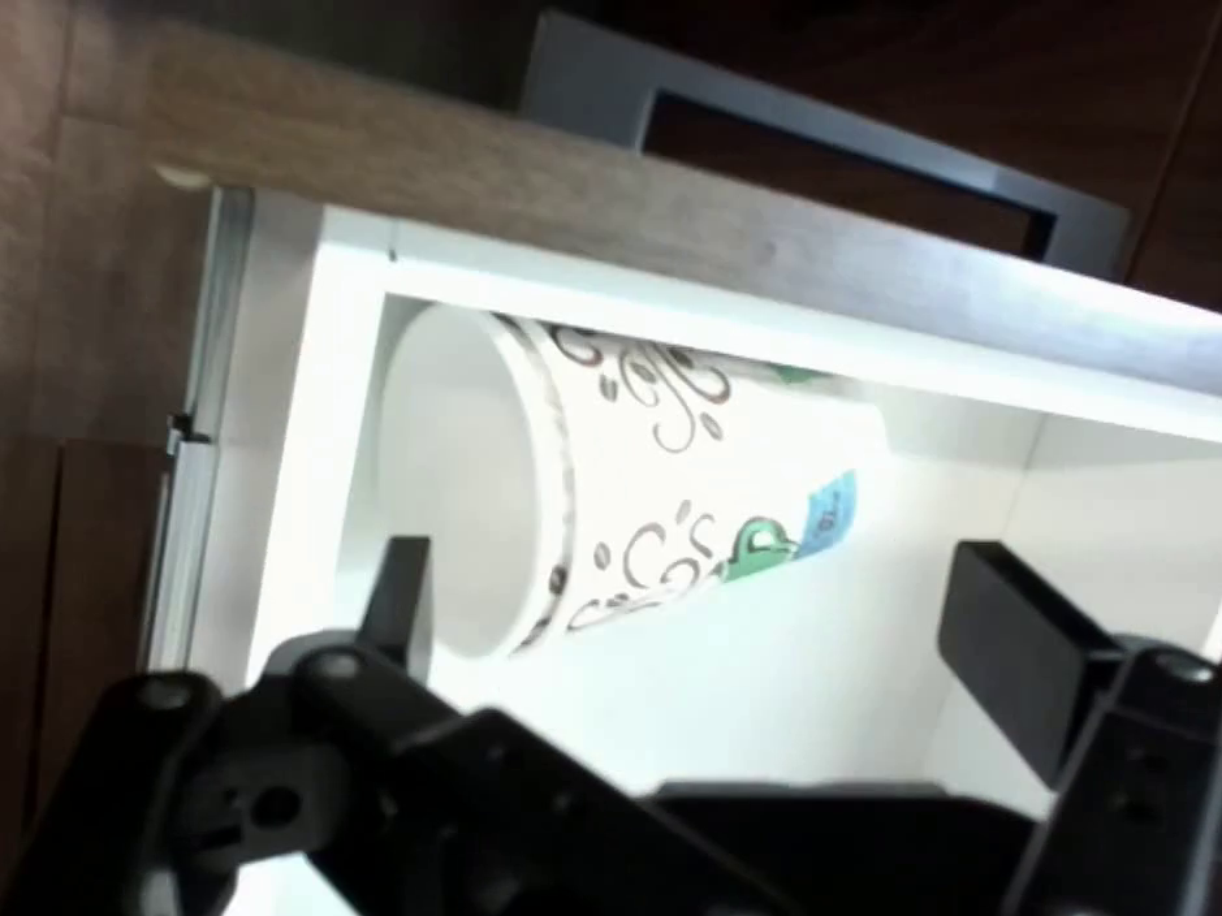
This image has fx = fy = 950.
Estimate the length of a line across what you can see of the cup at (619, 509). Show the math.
Actual span ~ 12.4 cm
Edges: (377, 467), (829, 546)
Span in the image = sqrt((829 - 377)**2 + (546 - 467)**2) = 459 px
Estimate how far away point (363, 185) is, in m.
0.143
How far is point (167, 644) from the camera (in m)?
0.254
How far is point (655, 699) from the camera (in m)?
0.336
